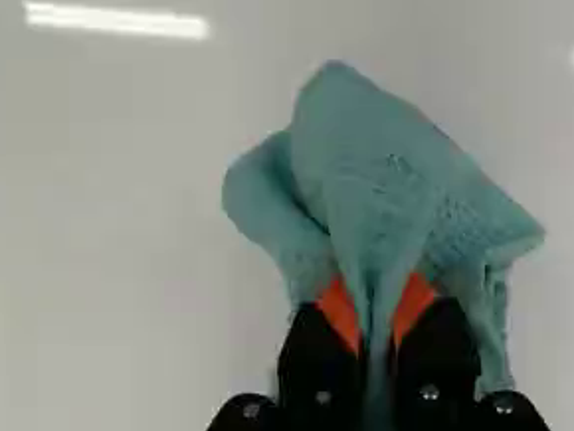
The towel at pixel 386,174 is at a depth of 18.2 centimeters.
Point 474,305 and point 535,56 differ in depth, and the closer of them is point 474,305.
A string stretched from point 92,70 to the towel at pixel 386,174 would measure 27.9 centimeters.
As the crow flies, point 535,56 to point 474,305 is 24.0 centimeters.
In the real scene, point 327,16 and point 171,121 are separated by 13.8 centimeters, point to point.
In the real scene, point 64,28 and point 363,178 are separated by 30.2 centimeters, point to point.
The distance from the camera to point 92,70 comes out to 37.5 centimeters.
